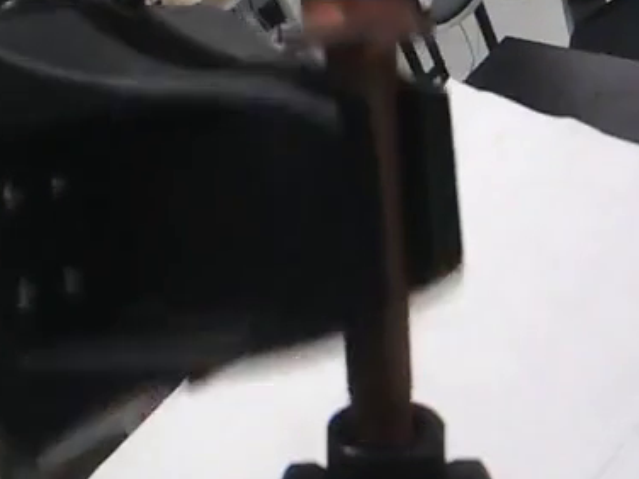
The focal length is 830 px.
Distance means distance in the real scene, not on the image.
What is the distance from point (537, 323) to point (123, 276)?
15.89 inches

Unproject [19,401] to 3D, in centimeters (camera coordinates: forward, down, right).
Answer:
(12.7, 2.4, -4.3)

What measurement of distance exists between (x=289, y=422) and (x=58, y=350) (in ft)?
1.450

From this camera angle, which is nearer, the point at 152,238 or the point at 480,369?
the point at 152,238

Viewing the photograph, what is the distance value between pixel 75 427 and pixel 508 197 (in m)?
0.499

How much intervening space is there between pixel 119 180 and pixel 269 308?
0.077 ft

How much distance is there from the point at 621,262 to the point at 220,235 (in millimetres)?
422

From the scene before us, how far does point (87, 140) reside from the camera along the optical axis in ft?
0.340

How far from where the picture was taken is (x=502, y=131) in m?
0.667

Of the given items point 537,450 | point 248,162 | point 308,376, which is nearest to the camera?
point 248,162

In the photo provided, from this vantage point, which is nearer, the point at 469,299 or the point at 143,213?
the point at 143,213

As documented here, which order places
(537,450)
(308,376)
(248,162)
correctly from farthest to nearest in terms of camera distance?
(308,376) → (537,450) → (248,162)

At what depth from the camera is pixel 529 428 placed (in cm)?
42.7

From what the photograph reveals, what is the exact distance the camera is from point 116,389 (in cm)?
12.0

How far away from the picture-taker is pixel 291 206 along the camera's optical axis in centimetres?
10.1

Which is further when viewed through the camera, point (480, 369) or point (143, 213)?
point (480, 369)

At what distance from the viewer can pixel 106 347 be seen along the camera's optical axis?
11.8 centimetres

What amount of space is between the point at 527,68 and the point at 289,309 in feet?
2.180

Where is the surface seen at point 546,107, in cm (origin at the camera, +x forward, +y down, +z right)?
(65.9, -10.6, 18.1)

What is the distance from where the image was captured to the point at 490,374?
1.553ft

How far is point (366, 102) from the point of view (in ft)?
0.317

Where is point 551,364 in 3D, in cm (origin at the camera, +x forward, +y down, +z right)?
(45.2, 6.9, 12.9)

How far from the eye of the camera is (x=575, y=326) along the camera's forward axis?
462 millimetres
